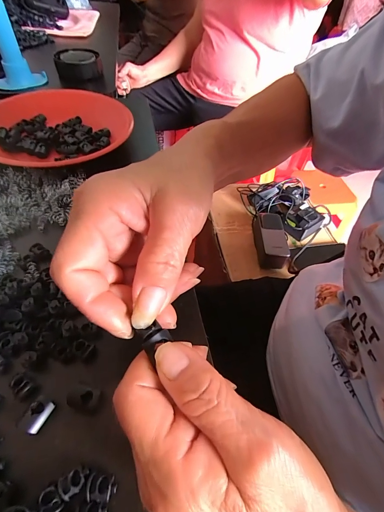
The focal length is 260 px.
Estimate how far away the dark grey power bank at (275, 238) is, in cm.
58.1
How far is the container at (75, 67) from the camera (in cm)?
50.4
